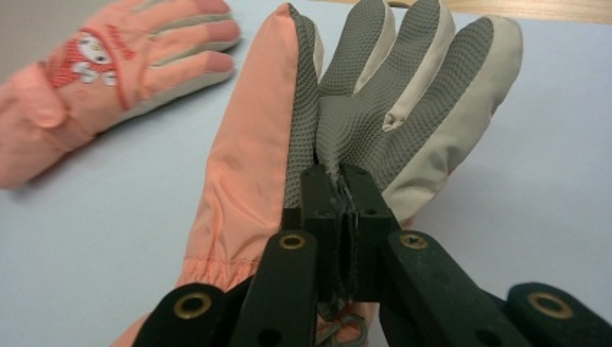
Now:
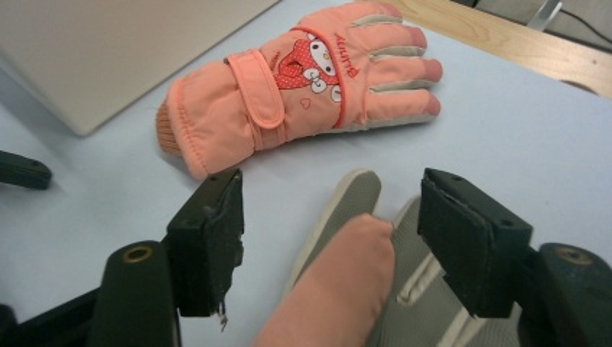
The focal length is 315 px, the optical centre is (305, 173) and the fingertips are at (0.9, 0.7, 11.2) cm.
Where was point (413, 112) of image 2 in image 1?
[193, 74]
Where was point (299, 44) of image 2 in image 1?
[70, 44]
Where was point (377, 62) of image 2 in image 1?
[159, 39]
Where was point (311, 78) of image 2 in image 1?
[80, 71]
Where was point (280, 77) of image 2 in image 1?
[55, 78]
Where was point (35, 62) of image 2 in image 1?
out of view
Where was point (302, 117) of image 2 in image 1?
[84, 108]
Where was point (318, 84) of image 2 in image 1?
[88, 75]
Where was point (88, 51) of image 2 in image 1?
out of view
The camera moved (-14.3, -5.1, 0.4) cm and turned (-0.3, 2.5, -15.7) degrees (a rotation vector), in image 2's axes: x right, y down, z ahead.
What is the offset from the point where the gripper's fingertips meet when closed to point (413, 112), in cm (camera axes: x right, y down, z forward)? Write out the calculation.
Match in image 1: (193, 74)
Lens distortion: small
With the camera's turn undone = (193, 74) rotated by (0.3, -2.5, 15.7) degrees = (209, 42)
Parallax in x = 209 - 413 = -204 px
Pixels from centre = 209 - 305 = -96 px
Depth = (focal length × move right - pixels from centre × move ahead) / parallax = (315 × (-14.3) - (-96) × 0.4) / (-204) = (-4504.5 - (-38.4)) / (-204) = -4466.1 / (-204) = 21.9 cm
Right of the camera = (x - centre x) × depth / focal length = (413 - 305) × 21.9 / 315 = 7.5 cm
Down from the camera = (y - centre y) × depth / focal length = (112 - 173) × 21.9 / 315 = -4.2 cm
Offset = (right, down, depth) - fingertips = (7.5, -4.2, 21.9) - (0.9, 0.7, 11.2) = (6.6, -4.9, 10.7) cm
If I closed now, would that point be between the fingertips? no
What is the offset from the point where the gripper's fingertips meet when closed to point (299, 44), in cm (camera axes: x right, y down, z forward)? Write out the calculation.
Match in image 1: (70, 44)
Lens distortion: small
With the camera's turn undone = (70, 44) rotated by (0.3, -2.5, 15.7) degrees = (94, -25)
Parallax in x = 94 - 299 = -205 px
Pixels from centre = 94 - 305 = -211 px
Depth = (focal length × move right - pixels from centre × move ahead) / parallax = (315 × (-14.3) - (-211) × 0.4) / (-205) = (-4504.5 - (-84.4)) / (-205) = -4420.1 / (-205) = 21.6 cm
Right of the camera = (x - centre x) × depth / focal length = (299 - 305) × 21.6 / 315 = -0.4 cm
Down from the camera = (y - centre y) × depth / focal length = (44 - 173) × 21.6 / 315 = -8.8 cm
Offset = (right, down, depth) - fingertips = (-0.4, -8.8, 21.6) - (0.9, 0.7, 11.2) = (-1.3, -9.5, 10.4) cm
If I closed now, would that point be between the fingertips? no
